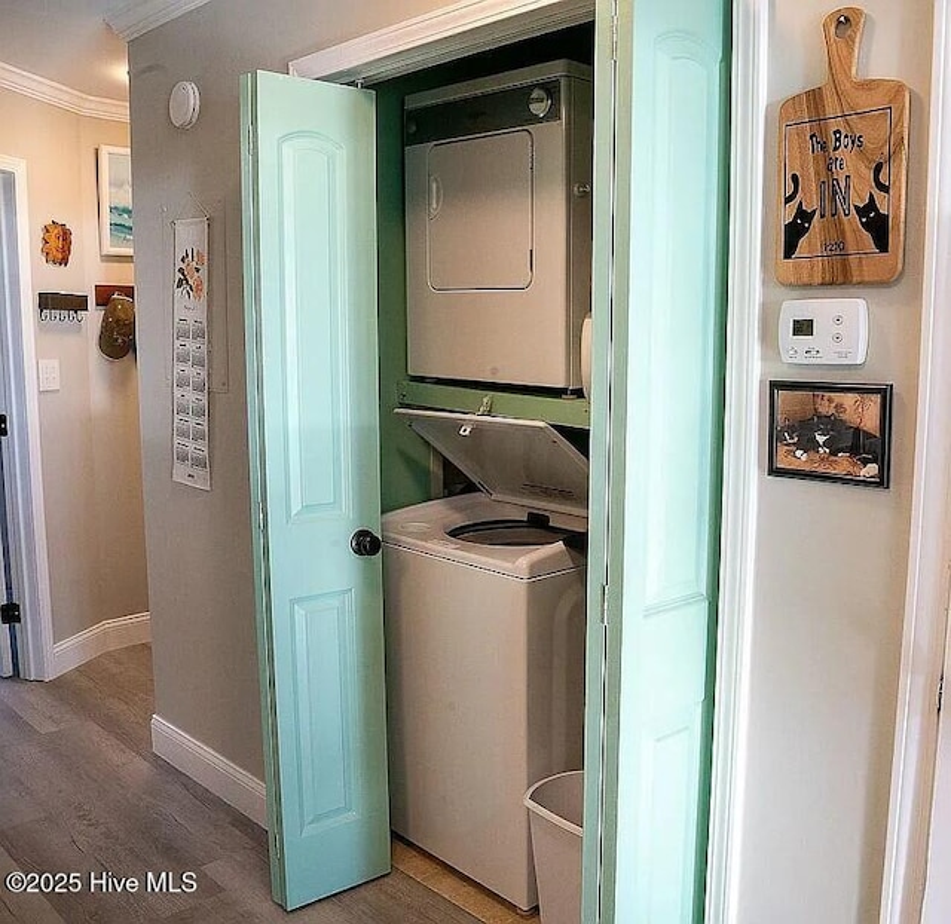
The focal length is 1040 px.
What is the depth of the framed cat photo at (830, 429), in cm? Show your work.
Edge pixels: (768, 435), (891, 435)
True size ≈ 19.2 cm
Apparent size = 891 − 768 = 123 px
Distance from the camera = focal length × true size / apparent size = 1040 × 19.2 / 123 = 162.3 cm
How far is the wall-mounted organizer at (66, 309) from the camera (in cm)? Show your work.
Edge pixels: (37, 306), (89, 308)
True size ≈ 21.0 cm
Apparent size = √((89 − 37)² + (308 − 306)²) = 52 px
Distance from the camera = focal length × true size / apparent size = 1040 × 21.0 / 52 = 420.0 cm
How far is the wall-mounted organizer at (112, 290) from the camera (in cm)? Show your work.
Edge pixels: (94, 296), (133, 296)
True size ≈ 16.7 cm
Apparent size = 133 − 94 = 39 px
Distance from the camera = focal length × true size / apparent size = 1040 × 16.7 / 39 = 445.3 cm
